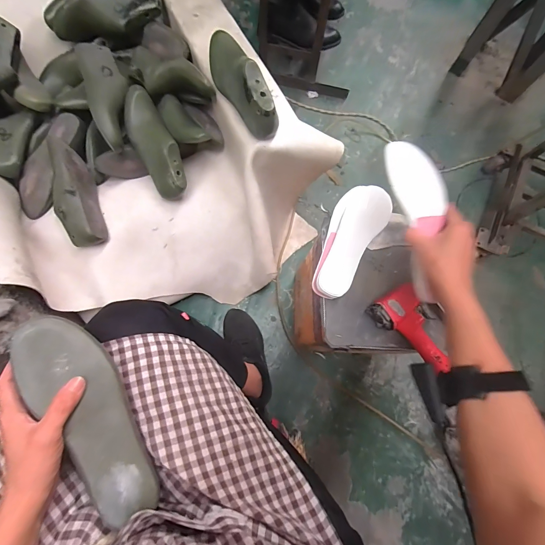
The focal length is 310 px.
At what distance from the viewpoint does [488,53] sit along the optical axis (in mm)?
1227

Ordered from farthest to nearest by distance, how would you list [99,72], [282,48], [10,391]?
[282,48], [99,72], [10,391]

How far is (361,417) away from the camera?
852 millimetres

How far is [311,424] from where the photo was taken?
2.729 feet

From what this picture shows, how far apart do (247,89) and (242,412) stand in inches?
22.06

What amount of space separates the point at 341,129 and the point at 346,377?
0.826 m

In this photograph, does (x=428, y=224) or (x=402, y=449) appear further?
(x=402, y=449)

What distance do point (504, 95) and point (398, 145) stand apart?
105.5cm

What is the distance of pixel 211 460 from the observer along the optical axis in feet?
1.203

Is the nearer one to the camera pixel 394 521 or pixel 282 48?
pixel 394 521

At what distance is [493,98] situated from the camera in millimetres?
1168

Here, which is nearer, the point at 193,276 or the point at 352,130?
the point at 193,276

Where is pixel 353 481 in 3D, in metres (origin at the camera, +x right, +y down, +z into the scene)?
(0.210, 0.539, 0.816)

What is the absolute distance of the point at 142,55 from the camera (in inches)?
29.17

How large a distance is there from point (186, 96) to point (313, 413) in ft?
2.889

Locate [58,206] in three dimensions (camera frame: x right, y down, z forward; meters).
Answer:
(-0.477, -0.148, 0.666)

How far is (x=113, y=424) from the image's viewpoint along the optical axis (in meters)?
0.345

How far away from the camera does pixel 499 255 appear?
89.0 centimetres

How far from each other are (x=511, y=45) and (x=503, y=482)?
61.50 inches

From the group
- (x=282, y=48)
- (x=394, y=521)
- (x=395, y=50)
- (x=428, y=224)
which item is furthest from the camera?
(x=395, y=50)

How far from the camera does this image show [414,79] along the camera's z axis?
3.832 feet

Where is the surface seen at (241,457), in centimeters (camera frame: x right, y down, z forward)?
(-3.9, 22.7, 38.3)

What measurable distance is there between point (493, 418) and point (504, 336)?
785 mm
